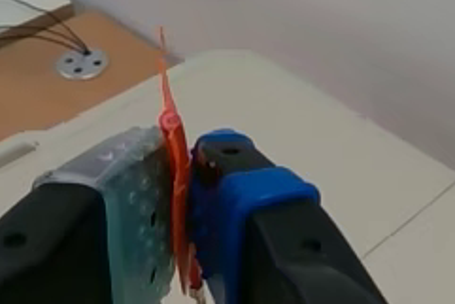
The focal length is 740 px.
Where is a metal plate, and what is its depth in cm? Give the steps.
Location: (76, 65)
Edge pixels: (57, 64), (108, 64)
Apparent size = 108 - 57 = 51 px
Physical size ≈ 7.3 cm
Distance = focal length × physical size / apparent size = 740 × 7.3 / 51 = 105.9 cm
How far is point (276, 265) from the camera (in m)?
0.088
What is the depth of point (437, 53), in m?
0.712
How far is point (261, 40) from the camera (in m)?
0.906
